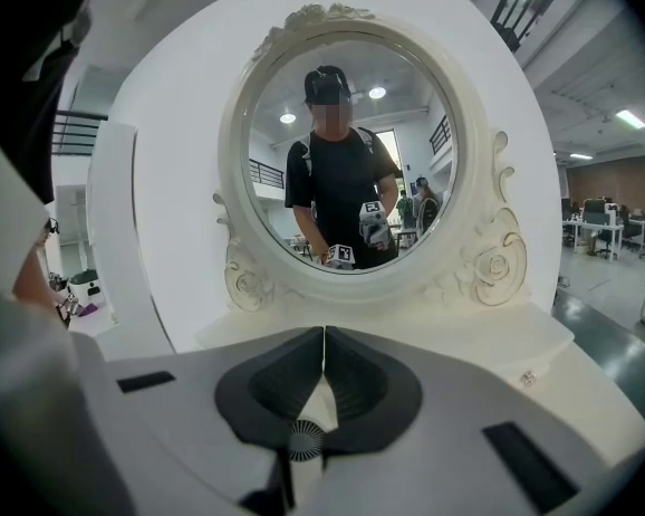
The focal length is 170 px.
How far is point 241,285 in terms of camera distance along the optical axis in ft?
1.286

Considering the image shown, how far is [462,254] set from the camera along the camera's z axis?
0.228m

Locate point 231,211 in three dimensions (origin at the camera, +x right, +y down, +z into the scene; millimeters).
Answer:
(-209, -104, 351)

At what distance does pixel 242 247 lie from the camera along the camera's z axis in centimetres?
36.9

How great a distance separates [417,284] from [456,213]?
13.3cm

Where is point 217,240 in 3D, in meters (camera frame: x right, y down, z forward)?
(-0.277, -0.042, 0.401)

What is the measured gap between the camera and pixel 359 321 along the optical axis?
31.7cm

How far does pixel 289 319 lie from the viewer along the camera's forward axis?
375 millimetres

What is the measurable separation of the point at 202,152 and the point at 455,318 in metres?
0.716

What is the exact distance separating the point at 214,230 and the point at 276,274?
0.216m

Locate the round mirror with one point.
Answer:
[345,142]

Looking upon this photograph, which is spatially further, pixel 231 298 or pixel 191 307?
pixel 191 307

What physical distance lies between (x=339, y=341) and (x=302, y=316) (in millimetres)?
290

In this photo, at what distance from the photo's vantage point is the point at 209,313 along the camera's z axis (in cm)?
49.9

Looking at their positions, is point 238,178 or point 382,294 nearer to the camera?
point 382,294

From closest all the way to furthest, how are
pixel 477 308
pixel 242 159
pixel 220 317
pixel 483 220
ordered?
pixel 483 220
pixel 477 308
pixel 242 159
pixel 220 317

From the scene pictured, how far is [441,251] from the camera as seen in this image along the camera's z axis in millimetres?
238

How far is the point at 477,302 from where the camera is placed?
23.5 cm
